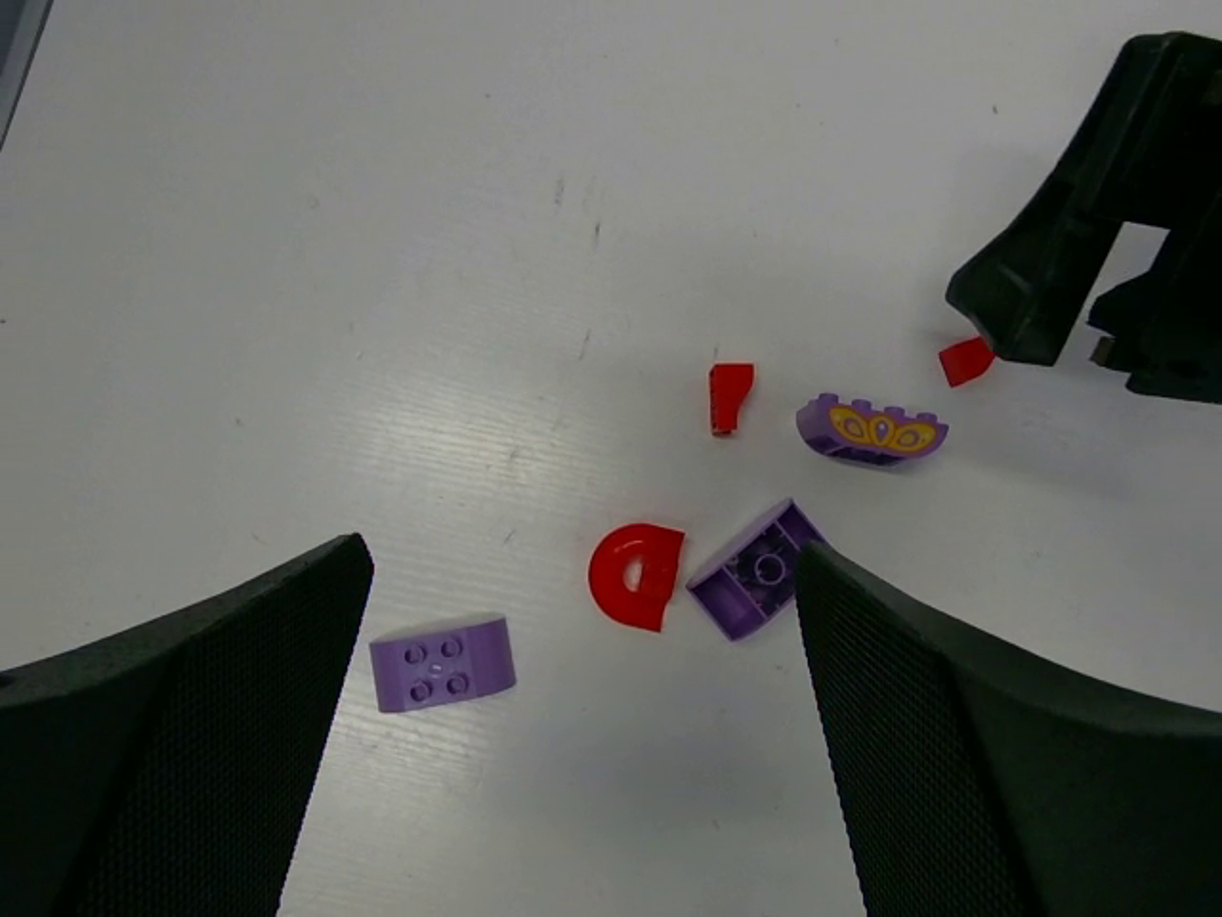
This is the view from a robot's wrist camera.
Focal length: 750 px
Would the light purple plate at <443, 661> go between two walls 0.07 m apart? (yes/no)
Yes
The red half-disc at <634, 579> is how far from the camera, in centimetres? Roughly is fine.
That's 35 cm.
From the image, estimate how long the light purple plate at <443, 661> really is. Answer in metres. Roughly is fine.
About 0.06 m.
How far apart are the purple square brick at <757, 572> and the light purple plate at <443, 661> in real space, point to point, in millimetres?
Around 142 mm.
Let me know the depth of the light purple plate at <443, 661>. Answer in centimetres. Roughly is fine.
It's roughly 33 cm from the lens.
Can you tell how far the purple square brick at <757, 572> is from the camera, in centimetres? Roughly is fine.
32 cm or so.
